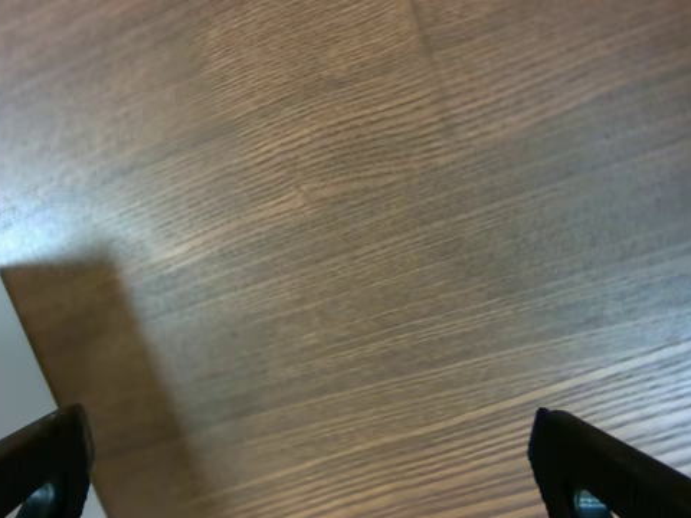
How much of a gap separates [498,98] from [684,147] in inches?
3.29

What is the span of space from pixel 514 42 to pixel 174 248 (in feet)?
0.601

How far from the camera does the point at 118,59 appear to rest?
0.706ft

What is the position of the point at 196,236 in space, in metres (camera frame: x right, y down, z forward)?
(-0.073, -0.011, 0.225)

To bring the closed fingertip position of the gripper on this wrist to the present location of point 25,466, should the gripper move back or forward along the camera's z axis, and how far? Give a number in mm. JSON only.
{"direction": "back", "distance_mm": 24}

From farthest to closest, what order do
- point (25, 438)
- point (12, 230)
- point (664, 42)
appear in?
1. point (12, 230)
2. point (664, 42)
3. point (25, 438)

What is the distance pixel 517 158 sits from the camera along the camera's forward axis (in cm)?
21.4

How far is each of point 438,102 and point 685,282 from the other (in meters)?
0.139

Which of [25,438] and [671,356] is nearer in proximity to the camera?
[25,438]

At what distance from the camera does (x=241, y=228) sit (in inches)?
8.81

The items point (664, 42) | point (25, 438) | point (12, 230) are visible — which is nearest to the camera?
point (25, 438)

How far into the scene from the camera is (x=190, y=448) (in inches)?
9.50

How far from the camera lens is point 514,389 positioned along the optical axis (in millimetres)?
229

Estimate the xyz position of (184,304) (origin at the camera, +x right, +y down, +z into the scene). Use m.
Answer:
(-0.081, 0.023, 0.230)

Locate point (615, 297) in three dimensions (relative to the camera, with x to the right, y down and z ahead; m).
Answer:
(0.124, 0.018, 0.221)

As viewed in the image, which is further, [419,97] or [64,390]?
[64,390]

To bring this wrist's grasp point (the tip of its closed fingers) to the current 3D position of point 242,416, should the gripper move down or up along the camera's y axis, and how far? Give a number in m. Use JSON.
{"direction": "down", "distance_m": 0.046}

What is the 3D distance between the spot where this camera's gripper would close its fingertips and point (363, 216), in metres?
0.138

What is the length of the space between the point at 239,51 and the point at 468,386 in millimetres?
193

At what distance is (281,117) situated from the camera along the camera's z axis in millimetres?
216

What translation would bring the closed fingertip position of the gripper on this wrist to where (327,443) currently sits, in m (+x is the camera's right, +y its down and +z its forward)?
(-0.004, 0.060, 0.143)

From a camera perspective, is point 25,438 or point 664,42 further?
point 664,42

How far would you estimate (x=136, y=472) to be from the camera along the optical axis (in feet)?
0.802

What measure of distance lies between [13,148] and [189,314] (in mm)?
121

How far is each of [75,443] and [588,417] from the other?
0.225 m

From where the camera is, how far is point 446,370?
0.752 feet

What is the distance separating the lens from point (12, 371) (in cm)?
21.7
